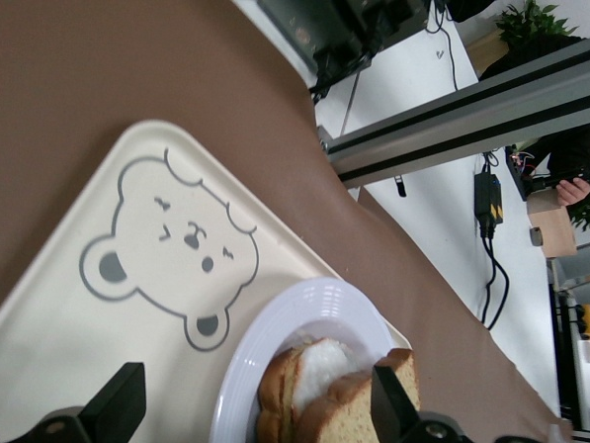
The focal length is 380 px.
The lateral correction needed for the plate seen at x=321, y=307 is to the right.
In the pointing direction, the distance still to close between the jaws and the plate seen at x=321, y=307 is 5 inches.
